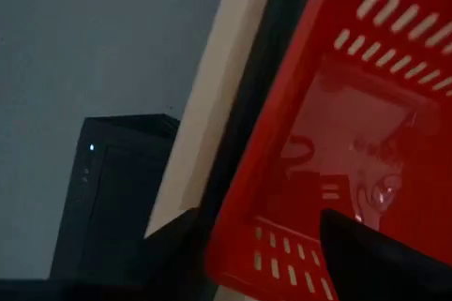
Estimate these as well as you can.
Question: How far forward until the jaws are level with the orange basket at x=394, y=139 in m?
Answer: 0.043

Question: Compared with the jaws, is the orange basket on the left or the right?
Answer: right

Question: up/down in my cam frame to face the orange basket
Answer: up

